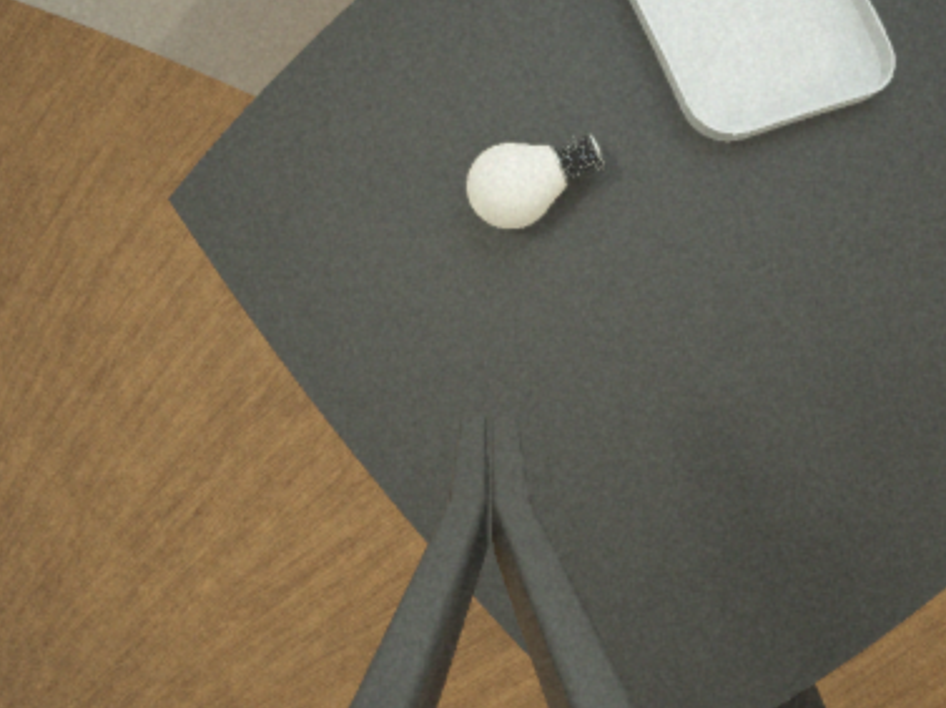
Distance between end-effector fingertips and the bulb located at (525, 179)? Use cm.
About 21.6 centimeters
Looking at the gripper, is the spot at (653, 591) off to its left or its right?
Right
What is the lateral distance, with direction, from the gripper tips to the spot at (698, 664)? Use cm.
Right: 15.1 centimeters
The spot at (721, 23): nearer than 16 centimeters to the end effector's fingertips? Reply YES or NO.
NO
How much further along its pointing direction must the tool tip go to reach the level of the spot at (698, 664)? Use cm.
About 8.4 centimeters
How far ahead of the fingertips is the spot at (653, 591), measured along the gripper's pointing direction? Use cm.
About 12.0 centimeters
